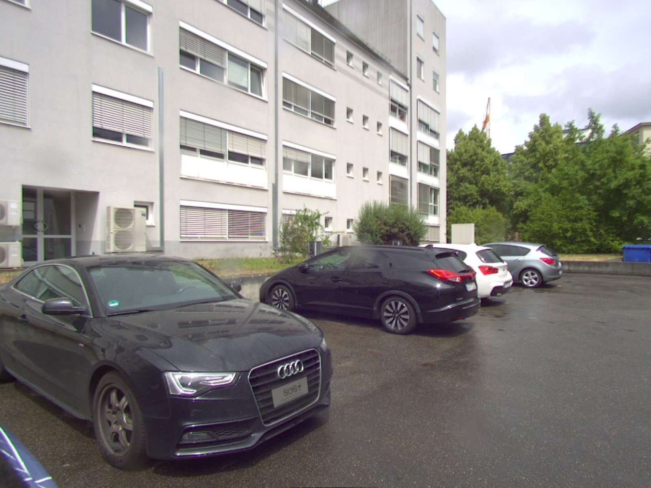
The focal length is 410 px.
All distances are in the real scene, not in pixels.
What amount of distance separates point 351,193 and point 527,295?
13.4m

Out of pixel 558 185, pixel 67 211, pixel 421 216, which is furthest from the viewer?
pixel 558 185

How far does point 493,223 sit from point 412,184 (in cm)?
621

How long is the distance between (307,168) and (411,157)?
1205 centimetres

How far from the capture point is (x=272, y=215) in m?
17.9

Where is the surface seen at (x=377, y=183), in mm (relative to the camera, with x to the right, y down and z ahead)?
(3265, -3691, 25459)

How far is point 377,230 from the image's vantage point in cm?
1723

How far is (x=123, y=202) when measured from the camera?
12.8 m

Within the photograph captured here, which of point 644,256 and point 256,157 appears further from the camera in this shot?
point 644,256

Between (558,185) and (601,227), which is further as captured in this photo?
(558,185)

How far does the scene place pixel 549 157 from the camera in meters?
39.4

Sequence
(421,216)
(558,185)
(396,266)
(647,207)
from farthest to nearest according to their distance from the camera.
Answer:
1. (558,185)
2. (647,207)
3. (421,216)
4. (396,266)

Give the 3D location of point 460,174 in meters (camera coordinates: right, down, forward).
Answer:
(13.84, -6.92, 41.34)

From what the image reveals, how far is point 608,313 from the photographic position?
8.24m

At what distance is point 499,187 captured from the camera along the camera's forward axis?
3978 cm

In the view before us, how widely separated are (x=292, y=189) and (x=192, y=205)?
570cm

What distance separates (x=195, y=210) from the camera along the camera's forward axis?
14.9m

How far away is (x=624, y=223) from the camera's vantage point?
24085 millimetres

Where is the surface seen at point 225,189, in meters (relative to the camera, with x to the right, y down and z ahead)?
(-3.90, -2.05, 15.87)

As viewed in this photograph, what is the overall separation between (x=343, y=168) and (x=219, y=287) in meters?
18.7

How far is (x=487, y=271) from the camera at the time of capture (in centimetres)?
917

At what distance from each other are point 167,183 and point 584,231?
2325 cm

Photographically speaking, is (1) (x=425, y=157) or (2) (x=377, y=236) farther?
(1) (x=425, y=157)
